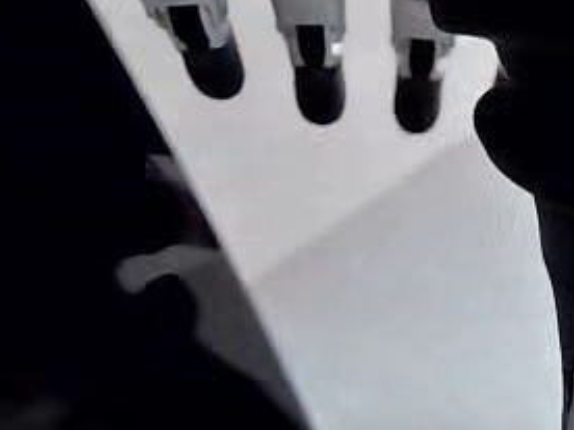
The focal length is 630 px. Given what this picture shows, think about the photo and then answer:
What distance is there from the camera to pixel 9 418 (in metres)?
0.16

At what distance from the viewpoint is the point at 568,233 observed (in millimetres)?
65

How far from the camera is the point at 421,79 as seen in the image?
16.9 centimetres

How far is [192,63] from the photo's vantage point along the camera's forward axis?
0.548 ft

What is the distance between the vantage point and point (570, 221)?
6.3cm

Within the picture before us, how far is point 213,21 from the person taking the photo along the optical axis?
6.18 inches

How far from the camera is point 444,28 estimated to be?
7.0 cm

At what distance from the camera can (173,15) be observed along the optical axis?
15.5 centimetres

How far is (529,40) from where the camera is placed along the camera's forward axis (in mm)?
57
